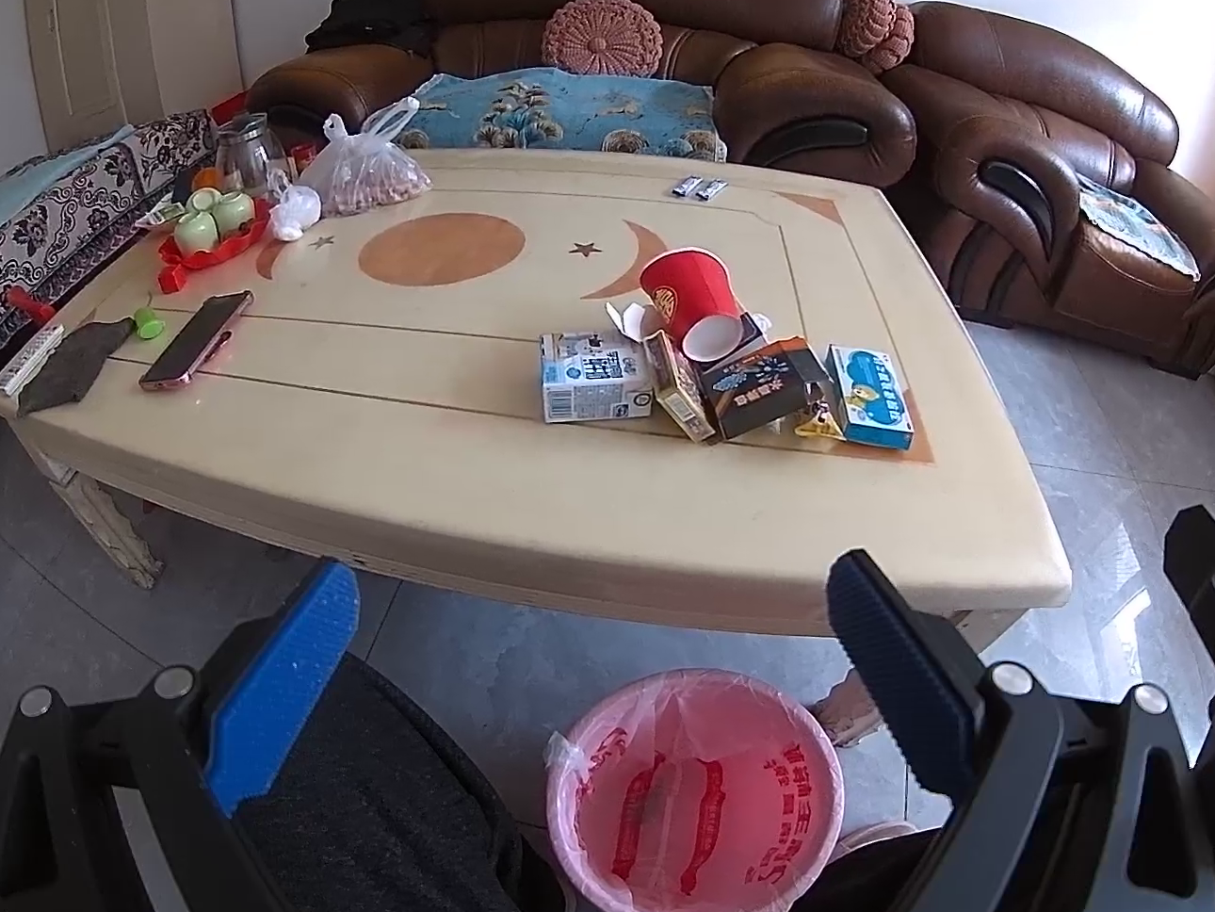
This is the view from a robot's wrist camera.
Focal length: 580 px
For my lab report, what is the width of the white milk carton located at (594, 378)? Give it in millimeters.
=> It measures about 83 mm.
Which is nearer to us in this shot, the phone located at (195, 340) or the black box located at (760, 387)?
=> That would be the black box.
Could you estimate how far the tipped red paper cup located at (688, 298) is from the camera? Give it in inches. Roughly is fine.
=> Depth: 18 in.
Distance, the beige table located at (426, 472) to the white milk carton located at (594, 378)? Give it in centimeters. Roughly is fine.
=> I get 14 cm.
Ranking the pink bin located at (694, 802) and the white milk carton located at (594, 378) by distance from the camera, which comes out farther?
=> The pink bin, by depth.
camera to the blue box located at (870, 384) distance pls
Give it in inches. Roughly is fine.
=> Its depth is about 18 in.
